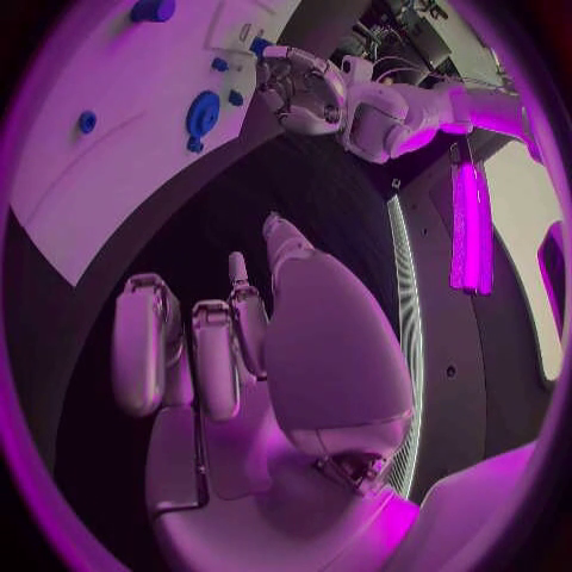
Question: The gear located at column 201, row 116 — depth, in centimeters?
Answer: Looks like 15.6 centimeters.

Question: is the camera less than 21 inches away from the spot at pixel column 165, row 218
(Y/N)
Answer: Y

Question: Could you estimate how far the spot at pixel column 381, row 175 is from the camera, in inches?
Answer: I'd estimate 76.7 inches.

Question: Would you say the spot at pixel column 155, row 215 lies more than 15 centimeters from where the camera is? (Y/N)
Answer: Y

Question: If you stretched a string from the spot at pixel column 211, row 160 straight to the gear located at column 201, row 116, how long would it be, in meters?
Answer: Around 0.150 meters, point to point.

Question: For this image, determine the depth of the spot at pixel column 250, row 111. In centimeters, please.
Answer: Approximately 29.4 centimeters.

